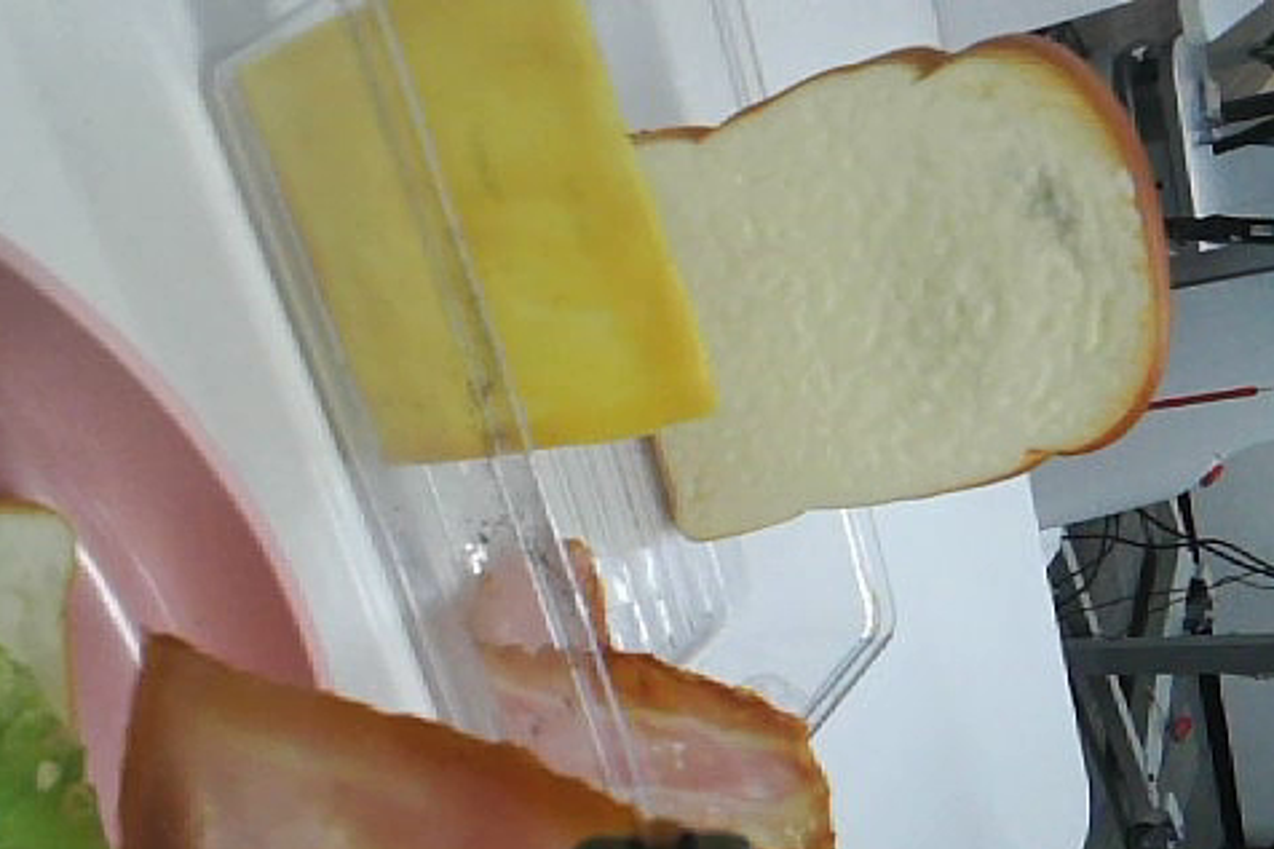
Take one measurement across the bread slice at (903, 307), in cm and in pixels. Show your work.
Physical size ≈ 10.0 cm
Edge pixels: (855, 66), (940, 492)
Size in pixels = √((940 − 855)² + (492 − 66)²) = 434 px
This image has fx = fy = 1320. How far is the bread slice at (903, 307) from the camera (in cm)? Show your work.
Depth = focal length × physical size / size in pixels = 1320 × 10.0 / 434 = 30.4 cm
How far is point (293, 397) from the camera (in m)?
0.263
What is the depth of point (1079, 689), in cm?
305.2
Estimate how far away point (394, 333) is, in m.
0.249
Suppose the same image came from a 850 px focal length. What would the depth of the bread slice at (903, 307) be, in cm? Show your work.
Depth = focal length × physical size / size in pixels = 850 × 10.0 / 434 = 19.6 cm
